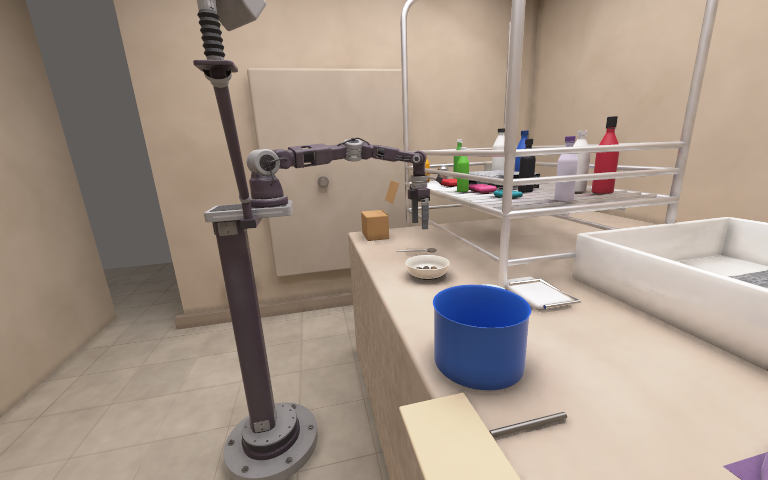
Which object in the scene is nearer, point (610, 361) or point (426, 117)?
point (610, 361)

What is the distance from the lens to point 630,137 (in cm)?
175.8

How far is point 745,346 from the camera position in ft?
2.078

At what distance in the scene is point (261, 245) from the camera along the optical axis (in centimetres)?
230.9

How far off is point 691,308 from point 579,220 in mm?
792

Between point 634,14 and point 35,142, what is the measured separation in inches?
132.48

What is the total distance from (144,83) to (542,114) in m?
2.600

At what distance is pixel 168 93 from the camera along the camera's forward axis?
6.442ft

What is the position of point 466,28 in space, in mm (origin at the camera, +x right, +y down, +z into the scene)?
(566, -1450, 2248)

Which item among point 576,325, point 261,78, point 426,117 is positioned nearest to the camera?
point 576,325

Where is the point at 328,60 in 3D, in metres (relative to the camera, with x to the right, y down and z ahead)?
(-0.357, -1.155, 2.110)

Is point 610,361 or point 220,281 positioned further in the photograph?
point 220,281

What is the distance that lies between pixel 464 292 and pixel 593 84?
1.927m

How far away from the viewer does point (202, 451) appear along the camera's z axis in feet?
4.350

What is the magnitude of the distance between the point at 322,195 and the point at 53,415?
175.0cm

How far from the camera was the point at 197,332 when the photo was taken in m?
2.228

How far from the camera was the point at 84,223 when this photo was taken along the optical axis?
7.373 feet

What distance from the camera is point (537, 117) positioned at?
244.0 centimetres

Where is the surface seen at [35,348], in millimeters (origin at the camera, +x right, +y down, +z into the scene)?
(-1882, 586, 1771)

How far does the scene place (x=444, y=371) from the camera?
62.6cm

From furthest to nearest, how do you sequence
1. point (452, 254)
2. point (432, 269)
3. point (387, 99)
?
1. point (387, 99)
2. point (452, 254)
3. point (432, 269)

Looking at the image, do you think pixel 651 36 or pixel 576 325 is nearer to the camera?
pixel 576 325

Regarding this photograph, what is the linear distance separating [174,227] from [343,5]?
1.786 meters
